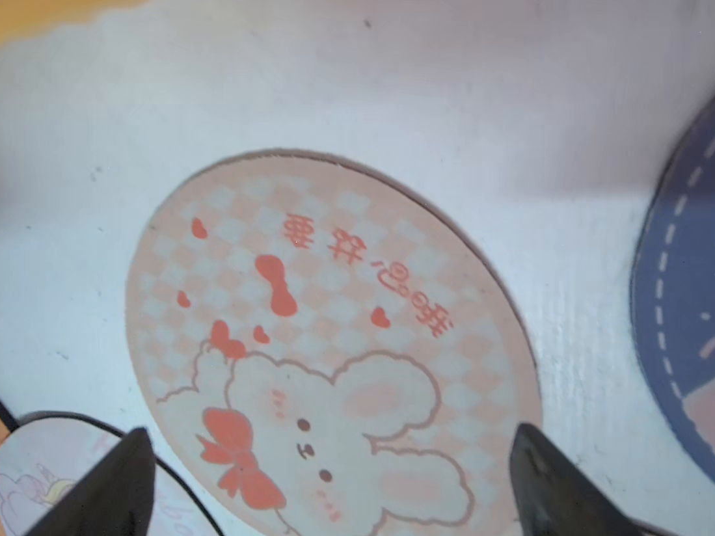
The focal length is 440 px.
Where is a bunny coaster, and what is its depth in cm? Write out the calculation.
Position in the image: (333, 363)
Edges: (169, 197), (499, 528)
Apparent size = √((499 - 169)² + (528 - 197)²) = 467 px
Real size ≈ 18.4 cm
Distance = focal length · real size / apparent size = 440 · 18.4 / 467 = 17.3 cm
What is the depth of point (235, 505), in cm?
22.2
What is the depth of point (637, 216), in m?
0.131
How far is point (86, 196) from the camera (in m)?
0.201
